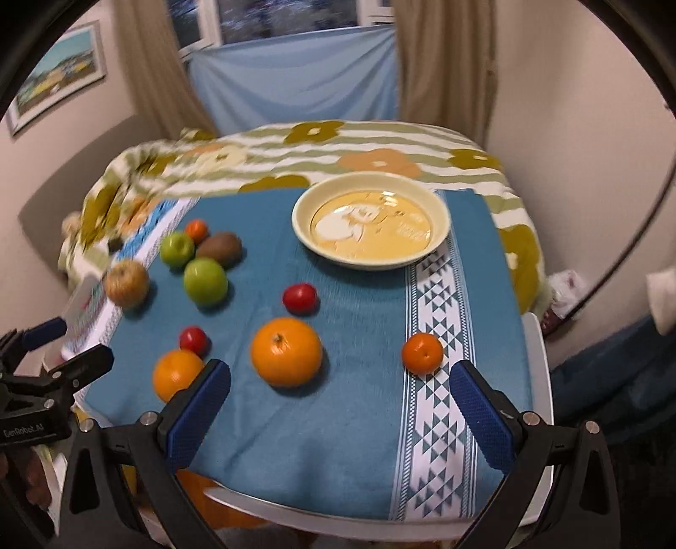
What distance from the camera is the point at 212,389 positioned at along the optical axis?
3.52 inches

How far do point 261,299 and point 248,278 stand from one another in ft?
0.131

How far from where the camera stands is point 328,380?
220 millimetres

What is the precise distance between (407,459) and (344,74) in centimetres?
167.4

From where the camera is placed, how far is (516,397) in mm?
185

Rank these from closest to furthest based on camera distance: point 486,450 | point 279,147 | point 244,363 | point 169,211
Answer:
point 486,450
point 244,363
point 169,211
point 279,147

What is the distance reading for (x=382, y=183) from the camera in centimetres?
37.2

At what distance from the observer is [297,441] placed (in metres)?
0.187

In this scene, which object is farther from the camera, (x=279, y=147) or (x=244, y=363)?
(x=279, y=147)

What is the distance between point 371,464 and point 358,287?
7.03 inches

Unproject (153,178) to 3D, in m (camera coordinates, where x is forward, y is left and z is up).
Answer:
(0.909, 0.871, 0.522)

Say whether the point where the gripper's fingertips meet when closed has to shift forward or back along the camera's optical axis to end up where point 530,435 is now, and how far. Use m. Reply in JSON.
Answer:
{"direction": "back", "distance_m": 0.076}

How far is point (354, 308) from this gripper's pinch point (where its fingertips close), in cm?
13.7

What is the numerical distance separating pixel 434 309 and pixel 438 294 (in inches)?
0.84

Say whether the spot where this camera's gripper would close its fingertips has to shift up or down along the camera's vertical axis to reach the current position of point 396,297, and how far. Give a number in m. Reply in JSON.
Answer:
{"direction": "up", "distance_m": 0.028}

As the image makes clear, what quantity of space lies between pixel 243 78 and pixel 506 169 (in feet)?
5.162

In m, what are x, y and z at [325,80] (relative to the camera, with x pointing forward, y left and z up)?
(1.150, 0.078, 1.228)

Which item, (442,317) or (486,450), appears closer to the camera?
(486,450)

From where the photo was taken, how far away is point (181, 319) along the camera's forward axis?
0.271 metres

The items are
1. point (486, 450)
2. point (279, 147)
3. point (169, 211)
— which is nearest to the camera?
point (486, 450)

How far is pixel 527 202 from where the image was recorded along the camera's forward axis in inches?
31.90

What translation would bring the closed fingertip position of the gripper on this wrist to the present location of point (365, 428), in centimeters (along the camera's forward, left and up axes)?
(6.2, -2.1, -7.8)

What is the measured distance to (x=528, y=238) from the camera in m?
0.520

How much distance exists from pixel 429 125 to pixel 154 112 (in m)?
1.777

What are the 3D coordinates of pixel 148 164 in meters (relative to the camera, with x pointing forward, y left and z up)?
(0.981, 1.014, 0.666)

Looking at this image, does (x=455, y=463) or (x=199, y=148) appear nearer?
(x=455, y=463)

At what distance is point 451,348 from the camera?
228mm
